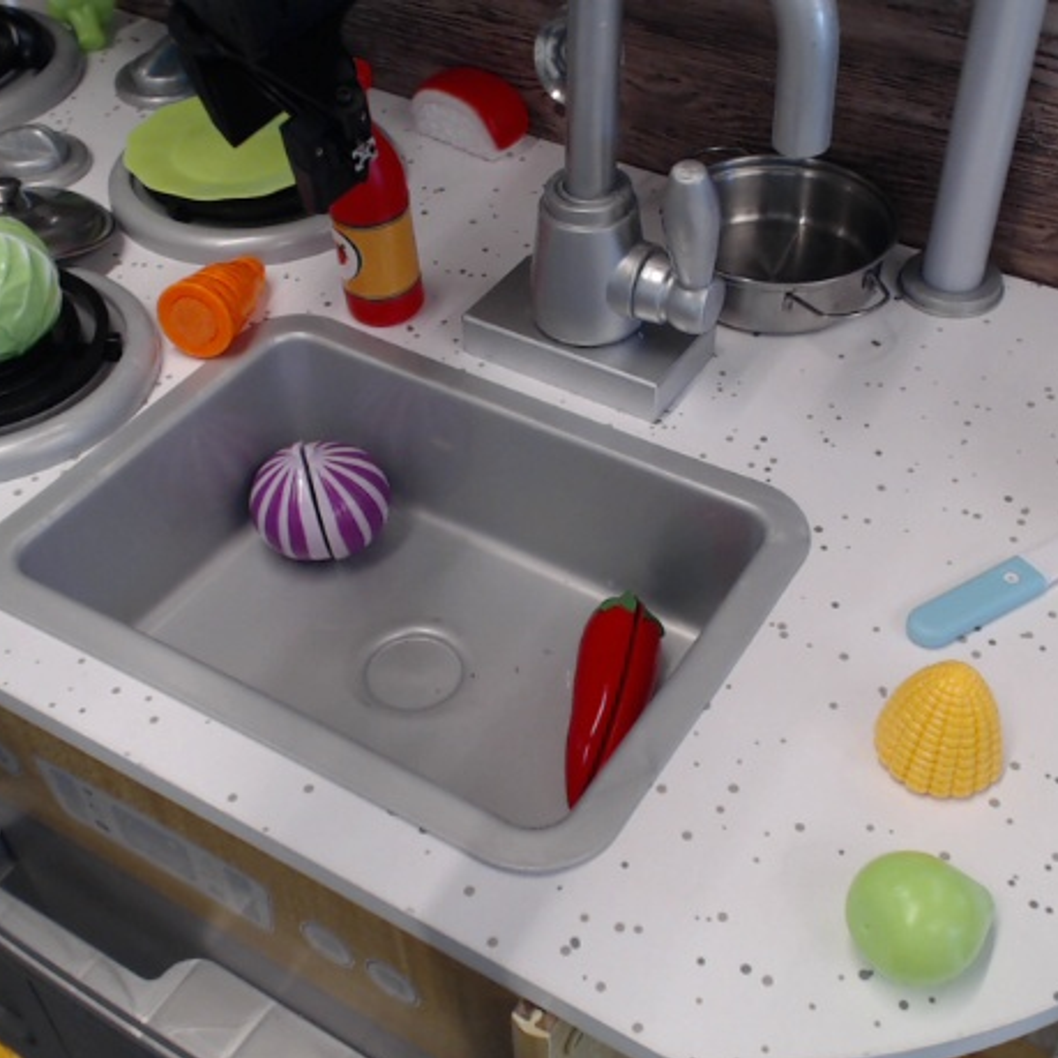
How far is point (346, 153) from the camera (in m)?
0.47
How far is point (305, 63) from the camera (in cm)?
45.9
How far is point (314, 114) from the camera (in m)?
0.47
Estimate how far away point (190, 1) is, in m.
0.48
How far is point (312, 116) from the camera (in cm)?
46.8
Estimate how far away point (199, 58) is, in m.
0.50
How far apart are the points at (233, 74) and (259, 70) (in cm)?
4.0
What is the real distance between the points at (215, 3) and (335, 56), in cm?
4.1
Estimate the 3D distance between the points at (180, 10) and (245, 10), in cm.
5.8
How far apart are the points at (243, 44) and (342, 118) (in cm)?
4.0
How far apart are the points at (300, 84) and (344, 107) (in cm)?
1.8
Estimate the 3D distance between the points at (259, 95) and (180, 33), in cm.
4.9
